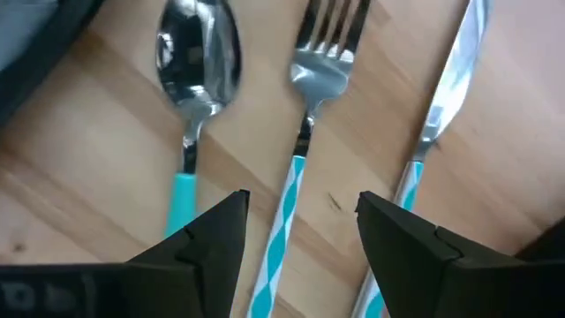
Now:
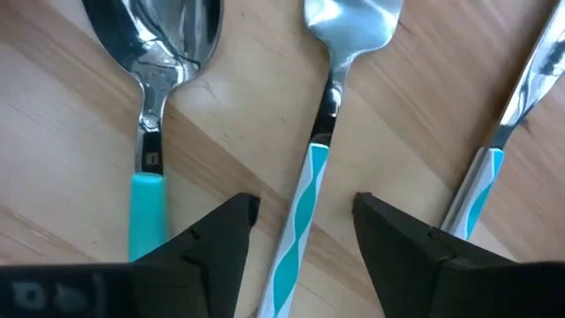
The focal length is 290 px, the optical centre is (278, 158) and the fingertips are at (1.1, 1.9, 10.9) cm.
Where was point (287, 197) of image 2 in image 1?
[277, 193]
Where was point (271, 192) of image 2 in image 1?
[266, 189]
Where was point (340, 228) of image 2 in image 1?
[315, 218]
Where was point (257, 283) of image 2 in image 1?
[255, 261]
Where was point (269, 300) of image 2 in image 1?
[264, 272]
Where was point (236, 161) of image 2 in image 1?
[243, 167]
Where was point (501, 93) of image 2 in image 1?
[419, 125]
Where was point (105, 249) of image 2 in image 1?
[148, 227]
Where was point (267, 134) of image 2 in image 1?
[265, 150]
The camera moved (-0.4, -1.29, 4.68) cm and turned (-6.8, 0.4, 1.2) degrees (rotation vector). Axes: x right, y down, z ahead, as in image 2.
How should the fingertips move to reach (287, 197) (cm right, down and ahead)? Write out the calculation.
In image 1: (277, 193)
Lens distortion: small
With the camera's turn undone = (277, 193) rotated by (6.8, -0.4, -1.2) degrees = (275, 158)
Parallax in y = 158 − 197 = -39 px
Pixels from centre = 158 − 158 = 0 px
Depth = (focal length × move down − pixels from centre × move ahead) ÷ parallax = (290 × (-1.29) − 0 × 4.68) ÷ (-39) = (-374.1 − 0) ÷ (-39) = -374.1 ÷ (-39) = 9.6 cm
Right of the camera = (x − centre x) × depth ÷ focal length = (287 − 278) × 9.6 ÷ 290 = 0.3 cm
Down from the camera = (y − centre y) × depth ÷ focal length = (197 − 158) × 9.6 ÷ 290 = 1.3 cm
From the fingertips = (right, down, depth) − fingertips = (0.3, 1.3, 9.6) − (1.1, 1.9, 10.9) = (-0.8, -0.6, -1.3) cm
Is that point where the fingertips would close? yes
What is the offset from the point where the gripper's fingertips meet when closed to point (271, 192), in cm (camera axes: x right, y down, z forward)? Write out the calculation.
In image 1: (266, 189)
Lens distortion: small
With the camera's turn undone = (266, 189) rotated by (6.8, -0.4, -1.2) degrees = (264, 155)
Parallax in y = 155 − 192 = -37 px
Pixels from centre = 155 − 158 = -3 px
Depth = (focal length × move down − pixels from centre × move ahead) ÷ parallax = (290 × (-1.29) − (-3) × 4.68) ÷ (-37) = (-374.1 − (-14.04)) ÷ (-37) = -360.06 ÷ (-37) = 9.7 cm
Right of the camera = (x − centre x) × depth ÷ focal length = (271 − 278) × 9.7 ÷ 290 = -0.2 cm
Down from the camera = (y − centre y) × depth ÷ focal length = (192 − 158) × 9.7 ÷ 290 = 1.1 cm
From the fingertips = (right, down, depth) − fingertips = (-0.2, 1.1, 9.7) − (1.1, 1.9, 10.9) = (-1.3, -0.8, -1.2) cm
Is that point where the fingertips would close? maybe
